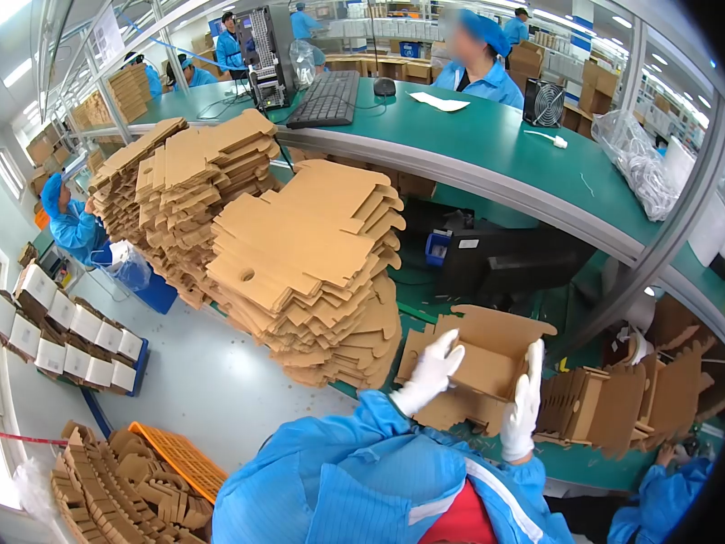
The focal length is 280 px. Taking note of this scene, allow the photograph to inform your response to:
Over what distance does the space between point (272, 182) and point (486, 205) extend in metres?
0.891

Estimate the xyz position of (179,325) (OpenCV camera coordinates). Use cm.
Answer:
(-132.9, 40.2, 170.5)

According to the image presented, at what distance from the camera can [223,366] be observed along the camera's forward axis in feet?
5.046

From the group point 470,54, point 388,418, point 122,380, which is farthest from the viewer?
point 122,380

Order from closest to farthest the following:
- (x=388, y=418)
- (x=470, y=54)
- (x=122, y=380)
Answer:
(x=388, y=418) → (x=470, y=54) → (x=122, y=380)

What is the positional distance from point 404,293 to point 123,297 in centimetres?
236.7

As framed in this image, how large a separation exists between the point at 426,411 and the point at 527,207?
0.464 m

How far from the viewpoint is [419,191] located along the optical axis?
1112 millimetres

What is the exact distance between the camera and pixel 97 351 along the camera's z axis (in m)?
1.040

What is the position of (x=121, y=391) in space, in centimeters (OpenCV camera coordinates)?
(-156.1, 82.0, 119.6)

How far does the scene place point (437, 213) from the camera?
0.996 meters

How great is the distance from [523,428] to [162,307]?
2.241 meters

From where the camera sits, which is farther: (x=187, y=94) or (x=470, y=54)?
(x=187, y=94)

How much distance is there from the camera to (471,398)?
1.881 feet

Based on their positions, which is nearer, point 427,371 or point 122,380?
point 427,371

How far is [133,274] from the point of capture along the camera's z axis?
132.1 centimetres

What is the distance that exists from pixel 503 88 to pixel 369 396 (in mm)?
1167

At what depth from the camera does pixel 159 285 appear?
5.648 feet

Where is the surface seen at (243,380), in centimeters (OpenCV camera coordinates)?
(-71.1, 67.1, 150.3)

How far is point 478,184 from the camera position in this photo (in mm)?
446

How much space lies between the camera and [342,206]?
39.1 cm

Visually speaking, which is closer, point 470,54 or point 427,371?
point 427,371

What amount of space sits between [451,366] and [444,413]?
0.764 ft
